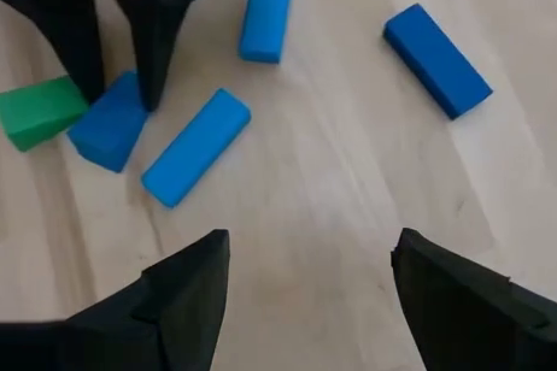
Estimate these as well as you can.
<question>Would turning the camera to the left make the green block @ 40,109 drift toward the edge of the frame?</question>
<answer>no</answer>
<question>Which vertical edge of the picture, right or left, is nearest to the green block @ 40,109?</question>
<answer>left</answer>
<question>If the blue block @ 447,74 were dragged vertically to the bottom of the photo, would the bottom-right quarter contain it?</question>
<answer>yes</answer>
